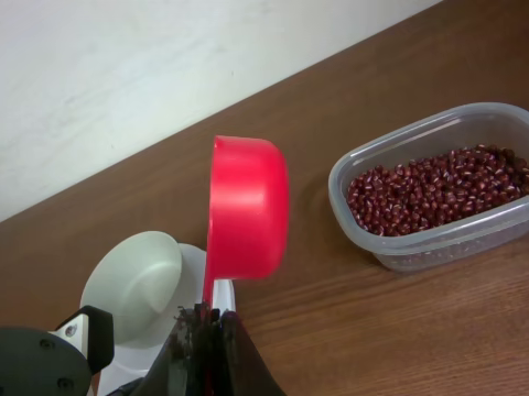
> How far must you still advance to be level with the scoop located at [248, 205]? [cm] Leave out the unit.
1.5
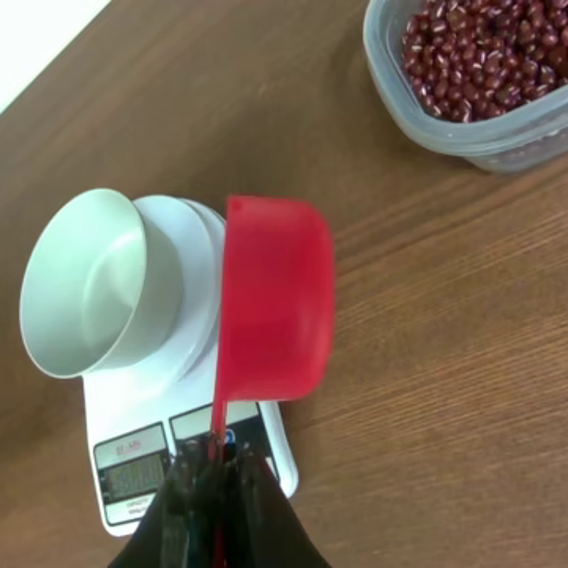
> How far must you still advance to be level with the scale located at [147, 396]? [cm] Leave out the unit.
20.5
